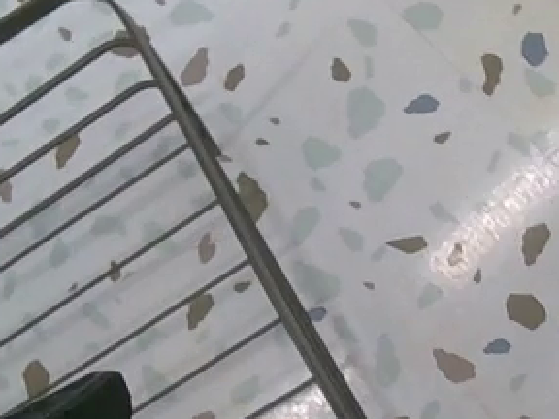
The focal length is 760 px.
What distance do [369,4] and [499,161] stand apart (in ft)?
0.322

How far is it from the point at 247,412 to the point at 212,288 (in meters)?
0.061

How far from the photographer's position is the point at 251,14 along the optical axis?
38.1 centimetres

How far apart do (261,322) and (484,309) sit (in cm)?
10.5

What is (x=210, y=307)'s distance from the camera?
14.48 inches

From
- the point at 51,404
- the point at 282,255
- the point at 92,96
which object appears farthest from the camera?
the point at 92,96

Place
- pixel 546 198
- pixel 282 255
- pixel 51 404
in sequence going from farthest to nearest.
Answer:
pixel 282 255 → pixel 546 198 → pixel 51 404

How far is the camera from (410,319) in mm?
340

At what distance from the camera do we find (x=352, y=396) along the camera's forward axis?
0.339m

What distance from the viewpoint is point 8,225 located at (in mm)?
394

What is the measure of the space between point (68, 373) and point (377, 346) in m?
0.154

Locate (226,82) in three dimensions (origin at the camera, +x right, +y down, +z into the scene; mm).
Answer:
(-25, -61, 380)

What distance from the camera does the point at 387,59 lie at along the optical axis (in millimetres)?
359

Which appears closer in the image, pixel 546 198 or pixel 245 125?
pixel 546 198

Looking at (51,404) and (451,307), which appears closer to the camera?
(51,404)

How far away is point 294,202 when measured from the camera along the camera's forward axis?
0.363 metres

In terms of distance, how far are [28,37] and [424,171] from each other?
0.217 meters

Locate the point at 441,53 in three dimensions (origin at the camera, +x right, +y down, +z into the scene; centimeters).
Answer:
(7.6, -7.3, 35.2)

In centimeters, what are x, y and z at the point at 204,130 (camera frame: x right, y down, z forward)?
(-3.5, -3.7, 37.7)

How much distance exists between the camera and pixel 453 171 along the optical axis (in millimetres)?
343

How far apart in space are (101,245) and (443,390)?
0.595ft

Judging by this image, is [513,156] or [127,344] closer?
[513,156]

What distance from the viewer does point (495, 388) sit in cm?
32.4
